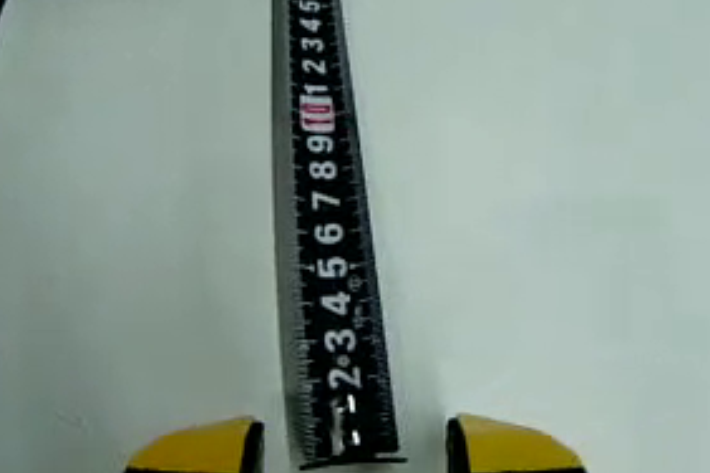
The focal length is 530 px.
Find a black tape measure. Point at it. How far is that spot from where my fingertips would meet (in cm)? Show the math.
Where the fingertips would meet: pixel (376, 414), depth ~ 12.5 cm
Black tape measure: pixel (336, 353), depth ~ 13.0 cm
Forward = object depth - fingertip depth = 13.0 - 12.5 = 0.5 cm
Right of the fingertips ~ -1.0 cm
Down from the fingertips ~ -1.5 cm
Distance = sqrt(forward**2 + right**2 + down**2) = sqrt(0.5**2 + (-1.0)**2 + (-1.5)**2) = 1.9 cm
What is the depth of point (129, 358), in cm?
13.8
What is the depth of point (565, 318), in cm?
14.7
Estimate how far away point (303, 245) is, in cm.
14.4
